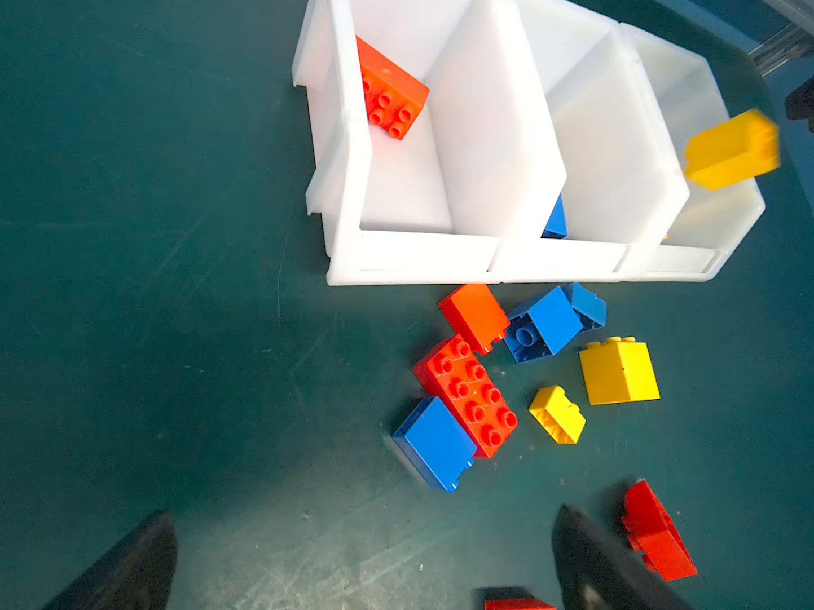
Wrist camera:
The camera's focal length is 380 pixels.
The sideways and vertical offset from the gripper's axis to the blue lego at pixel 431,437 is 0.040 m to the right and 0.069 m down.
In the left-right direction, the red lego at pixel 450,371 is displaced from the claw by 0.052 m to the right.
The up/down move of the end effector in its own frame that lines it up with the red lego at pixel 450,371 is 0.043 m down.
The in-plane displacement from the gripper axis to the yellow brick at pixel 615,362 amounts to 0.181 m to the right and 0.069 m down.
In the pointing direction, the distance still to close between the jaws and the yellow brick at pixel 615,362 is 0.156 m.
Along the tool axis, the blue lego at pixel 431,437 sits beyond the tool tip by 0.092 m.
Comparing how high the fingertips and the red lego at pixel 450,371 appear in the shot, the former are lower.
